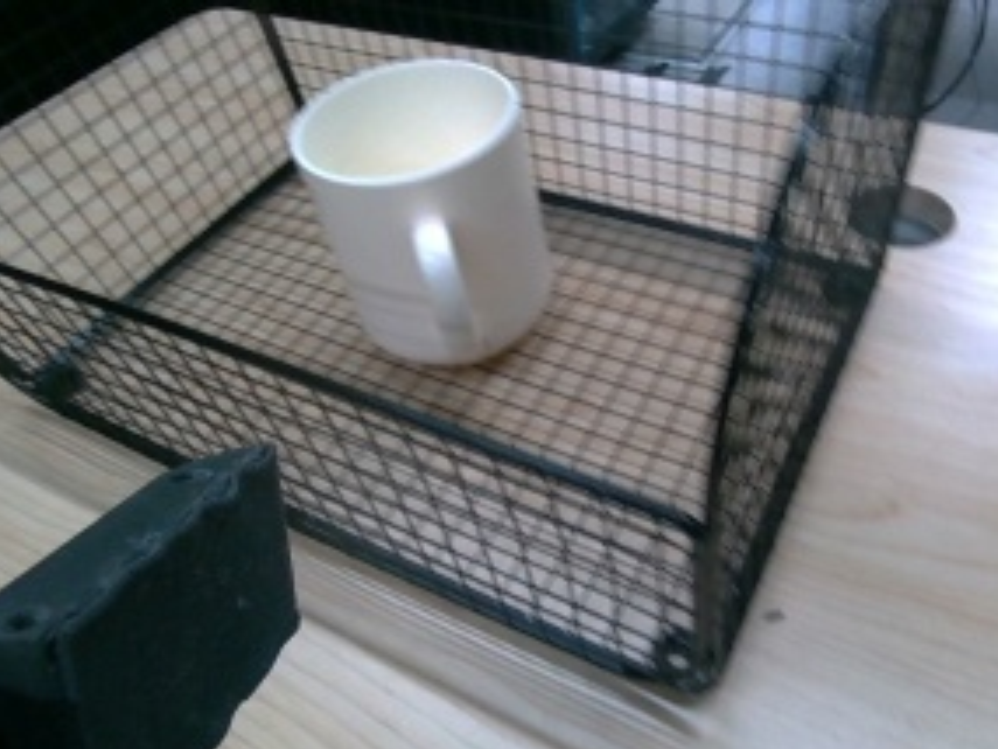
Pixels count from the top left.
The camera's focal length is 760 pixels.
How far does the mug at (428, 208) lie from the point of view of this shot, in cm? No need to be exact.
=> 25 centimeters.
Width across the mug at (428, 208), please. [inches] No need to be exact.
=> 3 inches.
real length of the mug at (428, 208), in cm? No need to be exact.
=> 12 centimeters.
